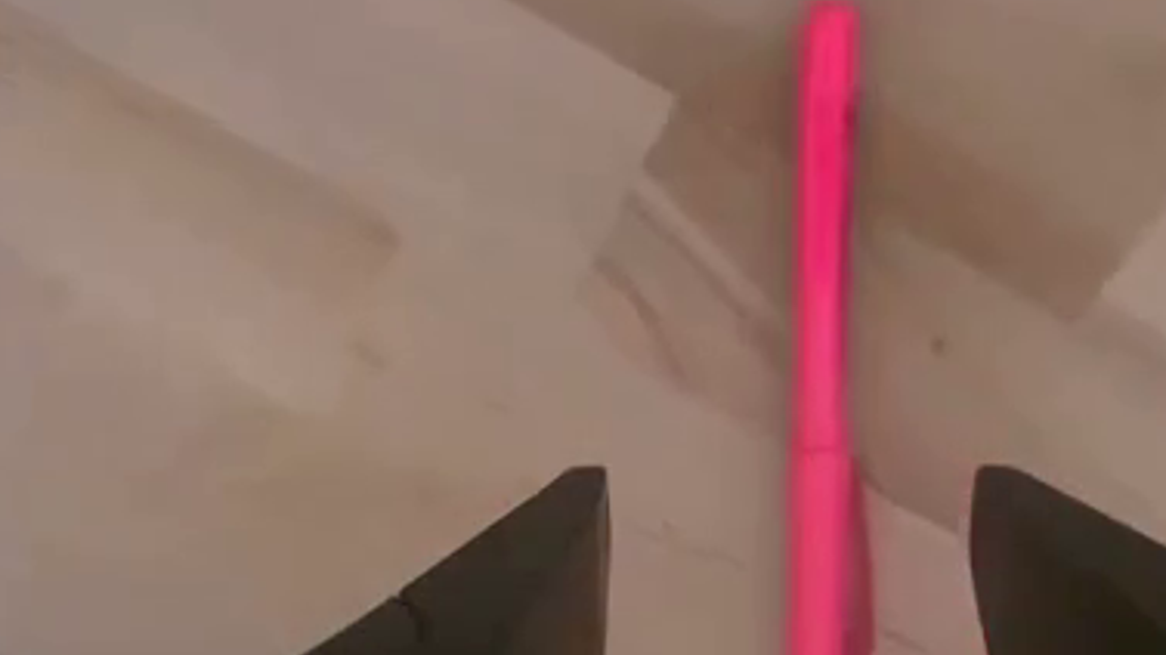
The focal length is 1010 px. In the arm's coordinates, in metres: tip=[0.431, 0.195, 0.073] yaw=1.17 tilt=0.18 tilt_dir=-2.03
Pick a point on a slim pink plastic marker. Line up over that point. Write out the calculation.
Slim pink plastic marker: pixel (830, 631)
Where the gripper would land: (834, 320)
Error right in the picture: about 0.002 m
Error up in the picture: about -0.061 m
Picture right, in the arm's axes = (cos(yaw), sin(yaw)) = (cos(1.17), sin(1.17)) = (0.390, 0.921)
Picture up, in the arm's axes = (-sin(yaw), cos(yaw)) = (-0.921, 0.390)
Move = error right * picture right + error up * picture up = 0.002 * (0.390, 0.921) + (-0.061) * (-0.921, 0.390) = (0.057, -0.022) m
New position = tip + move = (0.431, 0.195) + (0.057, -0.022) = (0.488, 0.173) m
Length of the move = sqrt(0.057^2 + (-0.022)^2) = 0.061 m
Lined up before the move (within 0.02 m)? 0.061 >= 0.02, so no
